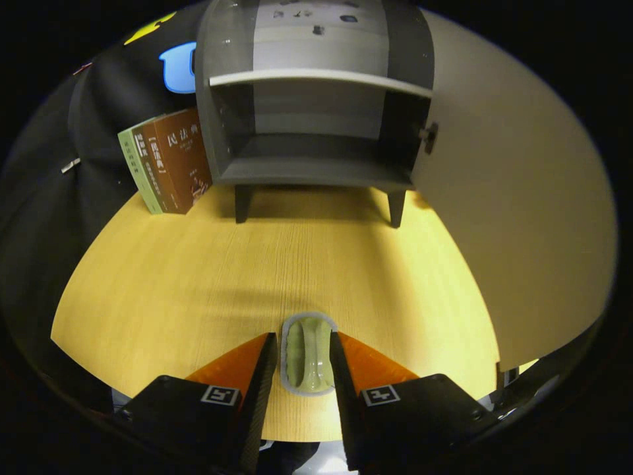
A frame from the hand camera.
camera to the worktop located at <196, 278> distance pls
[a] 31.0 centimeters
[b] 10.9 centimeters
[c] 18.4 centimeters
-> a
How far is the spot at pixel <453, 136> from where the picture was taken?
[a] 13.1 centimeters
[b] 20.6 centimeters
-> b
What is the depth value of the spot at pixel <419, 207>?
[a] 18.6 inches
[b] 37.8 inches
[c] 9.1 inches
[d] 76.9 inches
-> a
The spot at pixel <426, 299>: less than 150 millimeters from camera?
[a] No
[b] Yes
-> a
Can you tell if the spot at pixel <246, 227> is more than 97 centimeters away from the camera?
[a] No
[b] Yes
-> a
